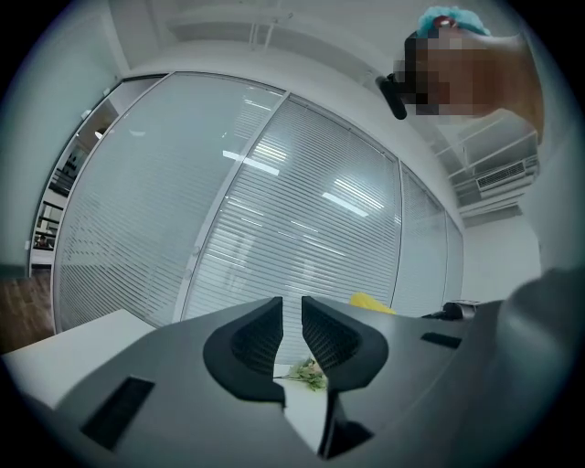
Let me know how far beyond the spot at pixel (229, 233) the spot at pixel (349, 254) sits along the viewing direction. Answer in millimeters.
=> about 147 mm
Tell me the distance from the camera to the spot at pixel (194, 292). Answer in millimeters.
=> about 449 mm
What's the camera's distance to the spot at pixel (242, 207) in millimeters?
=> about 558 mm
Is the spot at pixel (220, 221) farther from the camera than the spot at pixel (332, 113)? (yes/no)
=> no
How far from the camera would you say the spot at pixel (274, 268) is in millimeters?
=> about 559 mm
